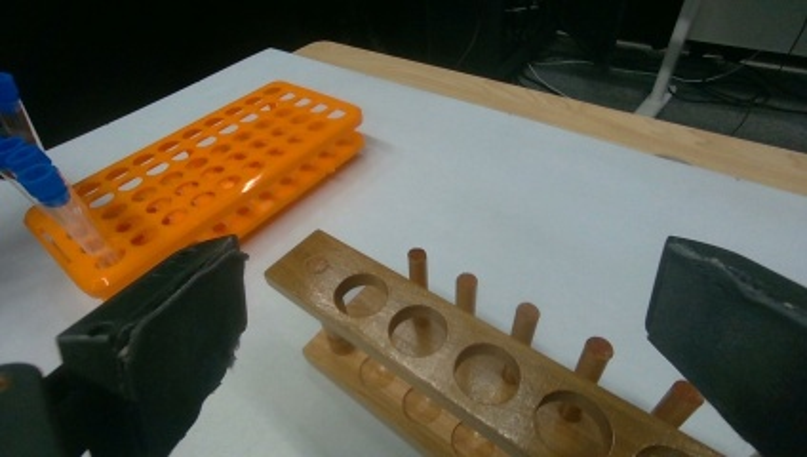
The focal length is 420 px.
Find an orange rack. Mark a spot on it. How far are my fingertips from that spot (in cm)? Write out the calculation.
Where the fingertips would meet: at (435, 252), depth ≈ 11.2 cm
Orange rack: at (206, 183), depth ≈ 30.5 cm
Forward = object depth - fingertip depth = 30.5 - 11.2 = 19.3 cm
Right of the fingertips ≈ -15.4 cm
Down from the fingertips ≈ -3.9 cm
Total distance = sqrt(forward^2 + right^2 + down^2) = sqrt(19.3^2 + (-15.4)^2 + (-3.9)^2) = 25.0 cm
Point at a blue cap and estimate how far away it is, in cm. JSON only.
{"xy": [40, 179], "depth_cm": 20.6}
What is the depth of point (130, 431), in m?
0.06
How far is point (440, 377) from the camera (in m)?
0.14
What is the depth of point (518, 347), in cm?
15.0
